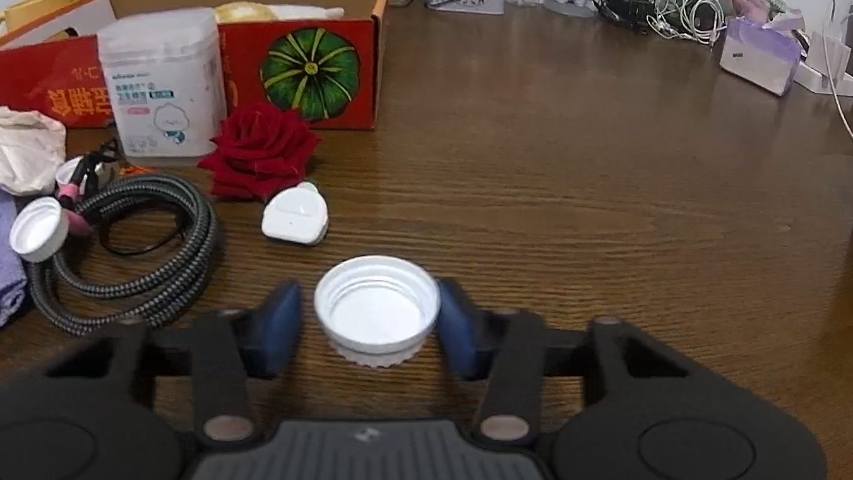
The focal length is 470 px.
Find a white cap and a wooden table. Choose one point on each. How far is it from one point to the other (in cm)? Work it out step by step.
White cap: at (376, 311), depth ≈ 13.3 cm
Wooden table: at (590, 179), depth ≈ 24.4 cm
Gap in the image plane ≈ 12.8 cm
Depth gap = 24.4 - 13.3 = 11.1 cm
Distance = √(gap in the image plane² + depth gap²) = √(12.8² + 11.1²) = 16.9 cm
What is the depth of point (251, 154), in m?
0.212
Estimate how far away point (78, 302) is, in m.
0.162
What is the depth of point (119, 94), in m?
0.225
